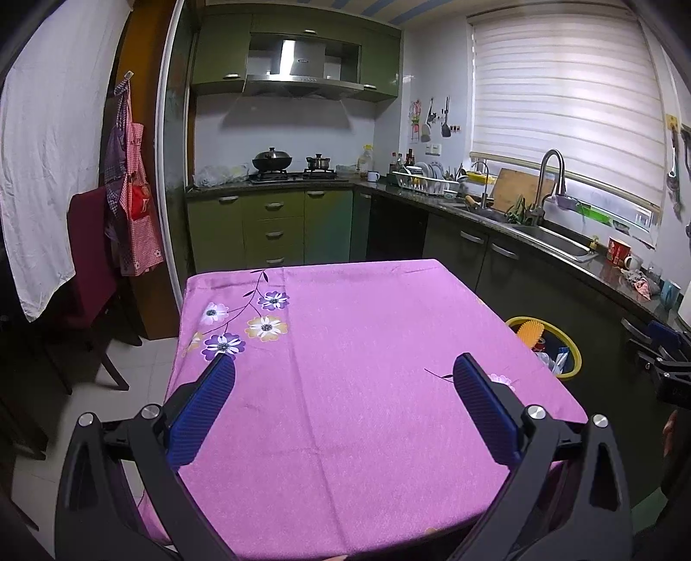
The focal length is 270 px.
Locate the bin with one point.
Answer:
[572, 345]

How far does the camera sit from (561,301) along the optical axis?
681 millimetres

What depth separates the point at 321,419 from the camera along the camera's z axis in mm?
282

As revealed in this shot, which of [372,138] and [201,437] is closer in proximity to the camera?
[201,437]

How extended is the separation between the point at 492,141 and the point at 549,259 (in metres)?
1.137

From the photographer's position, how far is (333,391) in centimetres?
32.2

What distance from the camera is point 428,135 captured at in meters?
1.834

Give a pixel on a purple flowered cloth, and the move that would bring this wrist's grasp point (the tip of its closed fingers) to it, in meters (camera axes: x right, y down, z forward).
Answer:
(354, 371), offset (0.017, 0.089, 0.225)

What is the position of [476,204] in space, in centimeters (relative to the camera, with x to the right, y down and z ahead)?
(75.5, -44.5, 132.3)

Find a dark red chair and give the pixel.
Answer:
[93,255]

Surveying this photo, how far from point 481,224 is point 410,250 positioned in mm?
540

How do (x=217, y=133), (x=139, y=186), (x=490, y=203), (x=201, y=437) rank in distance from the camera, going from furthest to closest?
(x=217, y=133)
(x=490, y=203)
(x=139, y=186)
(x=201, y=437)

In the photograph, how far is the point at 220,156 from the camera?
1.912 metres

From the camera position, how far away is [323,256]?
2.153m

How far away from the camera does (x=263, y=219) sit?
5.974 feet

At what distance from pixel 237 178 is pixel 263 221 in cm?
50.7

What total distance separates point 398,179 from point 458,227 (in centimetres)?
89.3

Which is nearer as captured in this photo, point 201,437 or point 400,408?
point 201,437

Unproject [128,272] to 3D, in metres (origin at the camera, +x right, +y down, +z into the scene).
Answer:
(-1.065, -0.050, 1.004)

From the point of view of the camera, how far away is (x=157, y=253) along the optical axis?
43.66 inches
